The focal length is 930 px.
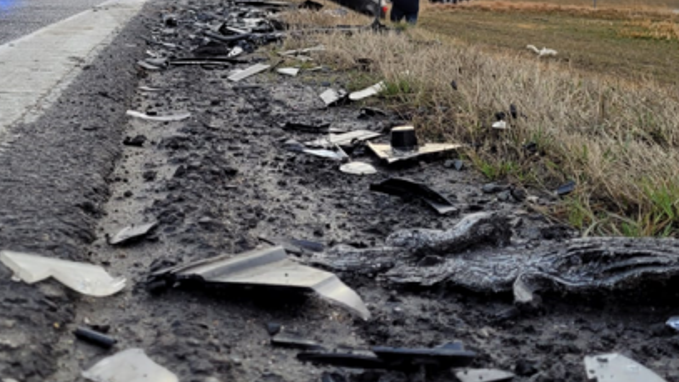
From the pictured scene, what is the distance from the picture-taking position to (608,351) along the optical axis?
5.52ft

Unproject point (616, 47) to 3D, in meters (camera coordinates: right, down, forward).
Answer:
(6.74, -3.53, 23.43)

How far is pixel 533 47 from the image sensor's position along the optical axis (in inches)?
749

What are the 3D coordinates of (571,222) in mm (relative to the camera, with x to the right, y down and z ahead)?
(573, 78, 2383)

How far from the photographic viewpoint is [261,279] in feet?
5.72

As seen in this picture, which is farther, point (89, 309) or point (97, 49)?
point (97, 49)

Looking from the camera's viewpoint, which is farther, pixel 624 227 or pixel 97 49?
pixel 97 49

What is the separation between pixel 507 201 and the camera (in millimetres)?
2678

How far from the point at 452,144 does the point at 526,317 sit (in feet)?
4.86

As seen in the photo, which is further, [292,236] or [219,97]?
[219,97]

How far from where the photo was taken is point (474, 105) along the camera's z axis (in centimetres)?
373

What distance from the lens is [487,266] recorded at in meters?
2.01

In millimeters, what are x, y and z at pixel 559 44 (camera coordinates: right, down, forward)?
(5452, -3670, 23706)

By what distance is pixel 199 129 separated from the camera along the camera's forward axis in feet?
11.0

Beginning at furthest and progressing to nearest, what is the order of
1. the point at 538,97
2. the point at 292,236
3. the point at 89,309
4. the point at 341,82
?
the point at 341,82
the point at 538,97
the point at 292,236
the point at 89,309

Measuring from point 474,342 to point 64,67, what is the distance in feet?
9.89

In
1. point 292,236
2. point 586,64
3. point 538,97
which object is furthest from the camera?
point 586,64

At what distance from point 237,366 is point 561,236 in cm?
111

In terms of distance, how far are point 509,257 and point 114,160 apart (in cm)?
124

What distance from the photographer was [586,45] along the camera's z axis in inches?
930

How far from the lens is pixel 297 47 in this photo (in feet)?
20.6

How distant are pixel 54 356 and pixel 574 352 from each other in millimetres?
886

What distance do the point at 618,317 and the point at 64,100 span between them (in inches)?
86.5
